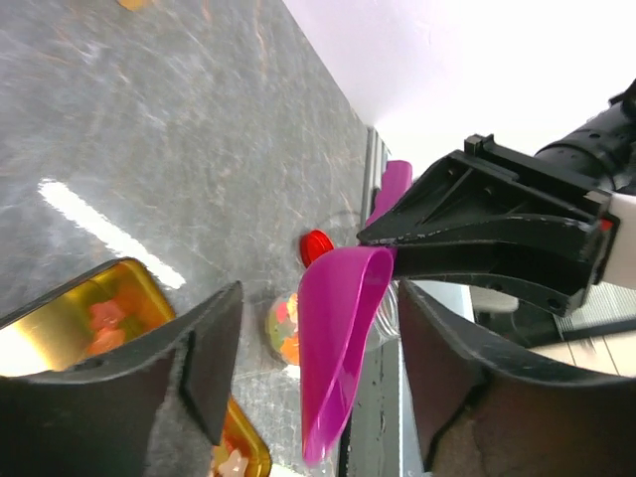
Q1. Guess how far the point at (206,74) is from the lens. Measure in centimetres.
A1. about 43.2 centimetres

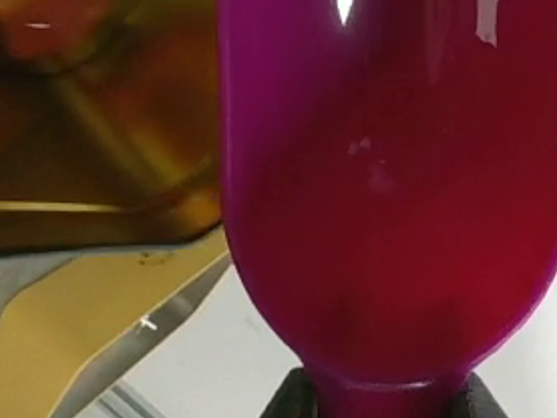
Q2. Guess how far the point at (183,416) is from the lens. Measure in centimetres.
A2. about 88.4 centimetres

